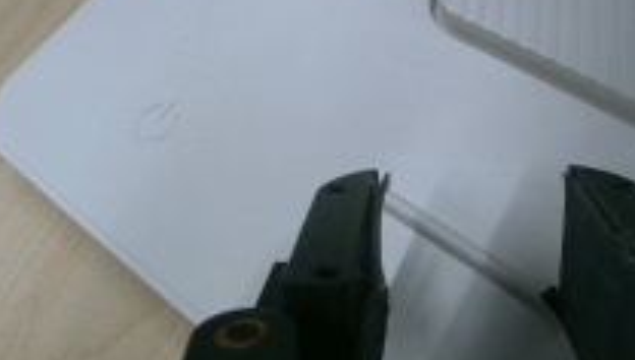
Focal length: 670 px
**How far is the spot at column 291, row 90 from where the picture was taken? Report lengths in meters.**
~0.144 m.

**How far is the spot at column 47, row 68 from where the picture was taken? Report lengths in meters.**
~0.168 m.

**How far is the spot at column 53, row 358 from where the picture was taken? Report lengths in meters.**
~0.145 m.

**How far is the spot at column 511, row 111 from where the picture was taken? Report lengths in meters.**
~0.126 m.

